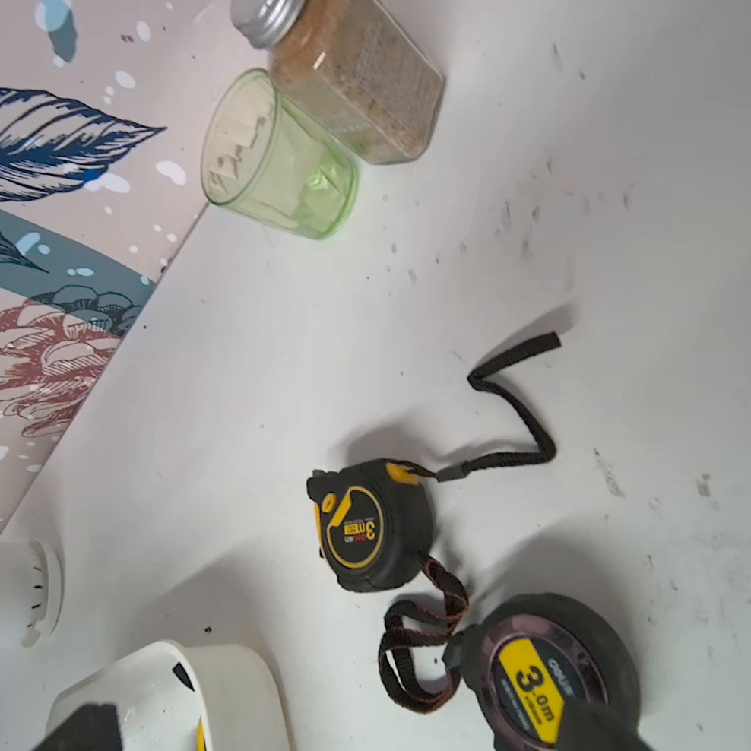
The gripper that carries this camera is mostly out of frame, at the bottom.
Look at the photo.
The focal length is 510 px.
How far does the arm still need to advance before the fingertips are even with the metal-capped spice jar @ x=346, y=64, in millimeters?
233

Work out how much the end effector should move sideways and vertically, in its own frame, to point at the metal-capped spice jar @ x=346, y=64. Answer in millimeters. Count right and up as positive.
2, 128

